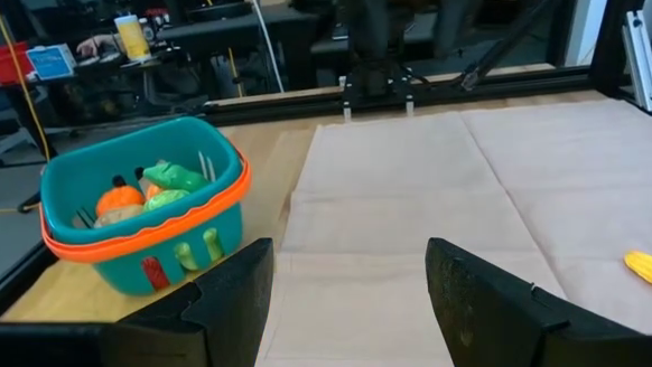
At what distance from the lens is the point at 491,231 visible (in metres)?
0.334

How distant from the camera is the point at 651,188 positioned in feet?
1.167

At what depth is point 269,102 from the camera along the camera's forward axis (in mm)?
704

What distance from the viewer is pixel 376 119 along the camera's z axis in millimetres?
602

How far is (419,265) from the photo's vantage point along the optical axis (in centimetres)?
30.9

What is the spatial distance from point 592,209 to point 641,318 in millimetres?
127

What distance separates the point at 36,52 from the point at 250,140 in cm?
185.9

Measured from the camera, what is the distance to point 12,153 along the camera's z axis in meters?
3.062

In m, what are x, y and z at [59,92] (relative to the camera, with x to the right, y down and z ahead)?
(-2.400, -0.823, 3.212)

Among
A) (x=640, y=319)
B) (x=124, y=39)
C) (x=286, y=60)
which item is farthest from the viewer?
(x=124, y=39)

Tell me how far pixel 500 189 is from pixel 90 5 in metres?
3.695

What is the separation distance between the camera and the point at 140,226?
0.267 meters

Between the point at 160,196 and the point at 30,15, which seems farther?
the point at 30,15

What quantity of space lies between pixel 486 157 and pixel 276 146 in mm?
303

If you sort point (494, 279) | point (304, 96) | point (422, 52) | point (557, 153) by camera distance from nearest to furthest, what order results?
point (494, 279) → point (557, 153) → point (304, 96) → point (422, 52)

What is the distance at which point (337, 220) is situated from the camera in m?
0.379

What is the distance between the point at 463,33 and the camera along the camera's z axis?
0.247 metres

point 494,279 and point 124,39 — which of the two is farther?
point 124,39

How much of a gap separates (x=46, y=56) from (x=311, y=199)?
2053 millimetres

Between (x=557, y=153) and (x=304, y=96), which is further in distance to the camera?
(x=304, y=96)

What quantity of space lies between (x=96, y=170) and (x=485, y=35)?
428 mm

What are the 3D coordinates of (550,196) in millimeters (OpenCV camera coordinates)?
(226, 13, 367)

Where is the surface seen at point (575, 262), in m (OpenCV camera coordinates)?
(0.199, 0.063, 0.289)
